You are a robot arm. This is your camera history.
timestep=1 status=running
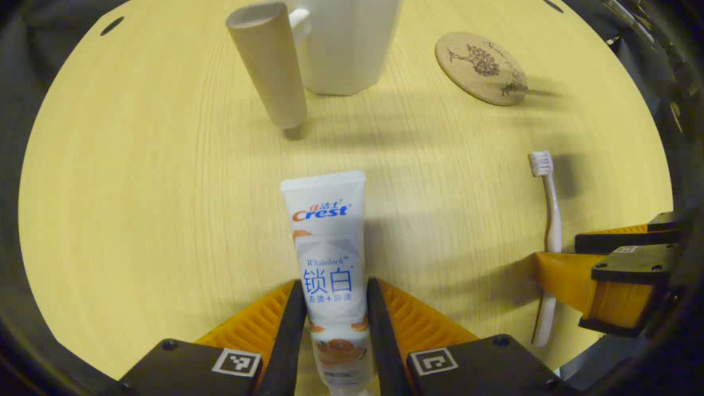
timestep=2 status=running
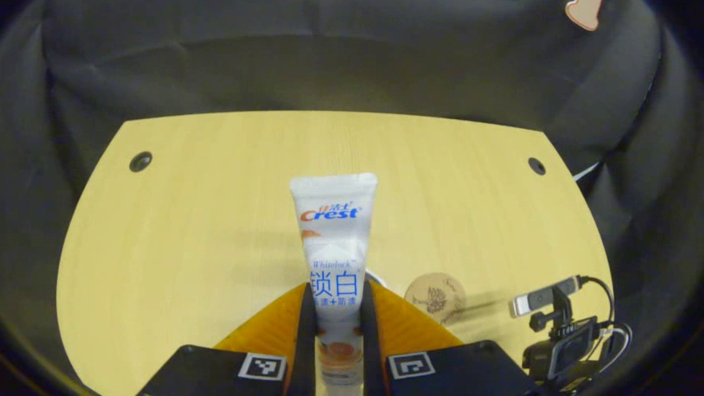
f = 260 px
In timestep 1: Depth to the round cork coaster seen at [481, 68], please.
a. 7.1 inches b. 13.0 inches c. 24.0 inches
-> a. 7.1 inches
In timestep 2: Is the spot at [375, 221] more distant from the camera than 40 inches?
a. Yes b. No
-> b. No
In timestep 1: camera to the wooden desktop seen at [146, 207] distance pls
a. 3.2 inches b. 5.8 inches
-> b. 5.8 inches
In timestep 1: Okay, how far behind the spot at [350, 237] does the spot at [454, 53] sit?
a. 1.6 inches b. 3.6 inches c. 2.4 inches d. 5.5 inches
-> c. 2.4 inches
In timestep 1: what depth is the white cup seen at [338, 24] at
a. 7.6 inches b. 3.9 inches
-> b. 3.9 inches
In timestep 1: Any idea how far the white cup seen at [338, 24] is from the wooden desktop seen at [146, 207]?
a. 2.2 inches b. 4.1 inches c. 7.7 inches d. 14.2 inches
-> c. 7.7 inches
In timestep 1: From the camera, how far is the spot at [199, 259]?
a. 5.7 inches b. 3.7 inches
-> a. 5.7 inches
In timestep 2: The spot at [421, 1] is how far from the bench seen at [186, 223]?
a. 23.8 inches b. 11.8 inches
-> a. 23.8 inches
